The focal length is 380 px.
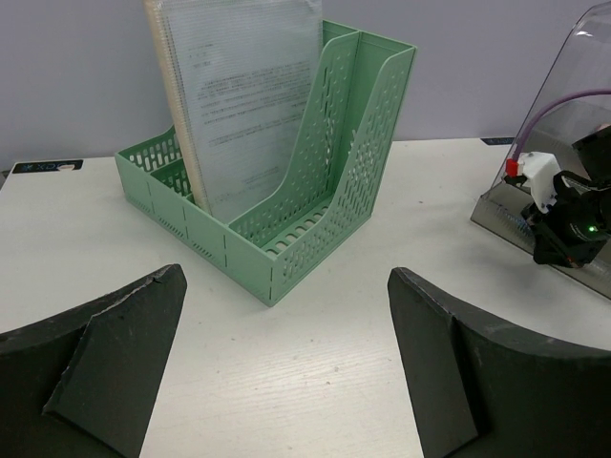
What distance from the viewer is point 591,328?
49.7 centimetres

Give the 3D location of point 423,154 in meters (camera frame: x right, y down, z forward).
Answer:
(0.271, -0.170, 0.810)

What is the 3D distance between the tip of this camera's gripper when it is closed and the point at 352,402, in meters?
0.308

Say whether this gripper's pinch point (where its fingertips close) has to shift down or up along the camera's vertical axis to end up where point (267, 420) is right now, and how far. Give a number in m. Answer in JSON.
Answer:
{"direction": "down", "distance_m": 0.175}

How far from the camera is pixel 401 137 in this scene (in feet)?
2.794

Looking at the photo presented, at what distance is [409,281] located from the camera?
123 mm

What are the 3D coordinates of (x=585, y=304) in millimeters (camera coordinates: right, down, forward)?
(410, 103, 528)

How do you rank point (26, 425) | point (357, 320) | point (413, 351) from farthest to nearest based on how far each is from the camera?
point (357, 320), point (413, 351), point (26, 425)

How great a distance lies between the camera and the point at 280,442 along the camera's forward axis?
0.366 meters

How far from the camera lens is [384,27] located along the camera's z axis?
67.9 centimetres

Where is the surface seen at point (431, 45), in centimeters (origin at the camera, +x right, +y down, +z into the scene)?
(26.0, -36.5, 72.3)

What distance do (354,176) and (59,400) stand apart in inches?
17.79

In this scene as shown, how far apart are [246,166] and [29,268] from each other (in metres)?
0.323

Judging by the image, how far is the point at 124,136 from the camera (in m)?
0.693

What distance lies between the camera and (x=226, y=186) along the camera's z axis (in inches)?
20.38

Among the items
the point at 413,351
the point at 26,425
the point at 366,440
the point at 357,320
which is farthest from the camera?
the point at 357,320

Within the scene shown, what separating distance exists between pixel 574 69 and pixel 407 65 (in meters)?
0.250

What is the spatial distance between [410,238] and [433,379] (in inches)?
20.76

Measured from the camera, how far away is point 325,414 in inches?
15.31

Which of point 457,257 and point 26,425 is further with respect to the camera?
point 457,257

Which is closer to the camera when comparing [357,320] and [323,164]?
[357,320]

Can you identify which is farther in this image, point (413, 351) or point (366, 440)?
point (366, 440)

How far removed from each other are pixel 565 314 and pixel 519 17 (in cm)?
58.1

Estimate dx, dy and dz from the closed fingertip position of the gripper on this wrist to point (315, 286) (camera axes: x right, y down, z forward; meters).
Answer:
(0.029, 0.057, 0.367)

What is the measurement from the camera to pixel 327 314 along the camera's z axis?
0.483m

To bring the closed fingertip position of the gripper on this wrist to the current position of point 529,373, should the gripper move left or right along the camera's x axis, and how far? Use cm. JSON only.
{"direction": "right", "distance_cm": 4.2}

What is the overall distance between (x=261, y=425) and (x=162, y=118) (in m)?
0.553
